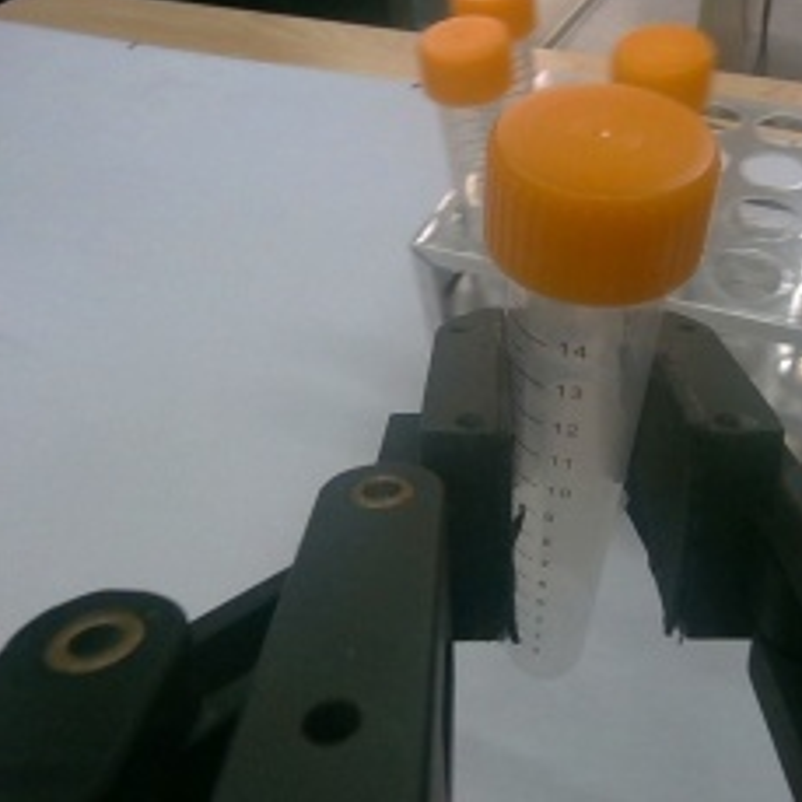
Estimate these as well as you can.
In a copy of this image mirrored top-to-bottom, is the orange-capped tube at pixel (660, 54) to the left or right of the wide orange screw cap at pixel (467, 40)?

Right

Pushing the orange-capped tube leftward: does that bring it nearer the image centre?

Yes

